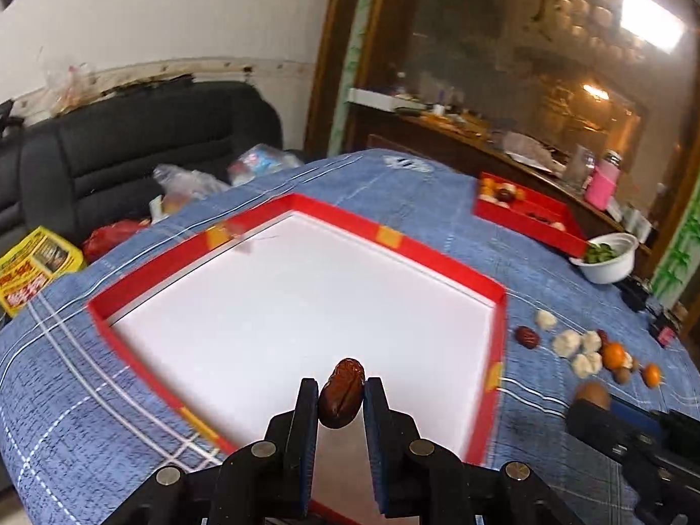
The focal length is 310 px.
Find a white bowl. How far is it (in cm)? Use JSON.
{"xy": [592, 272], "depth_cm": 40.3}
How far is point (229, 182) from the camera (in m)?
0.999
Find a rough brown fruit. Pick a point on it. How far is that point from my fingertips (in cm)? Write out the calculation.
Where the fingertips would meet: pixel (333, 390), depth ≈ 13.1 cm
Rough brown fruit: pixel (341, 394), depth ≈ 11.9 cm
Ahead = object depth - fingertip depth = 11.9 - 13.1 = -1.2 cm
Right of the fingertips ≈ 0.3 cm
Down from the fingertips ≈ -0.2 cm
Distance = √(ahead² + right² + down²) = √((-1.2)² + 0.3² + (-0.2)²) = 1.3 cm
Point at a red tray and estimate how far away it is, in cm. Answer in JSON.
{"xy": [513, 218], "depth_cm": 47.5}
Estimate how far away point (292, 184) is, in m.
0.429
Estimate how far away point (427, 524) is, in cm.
5.6
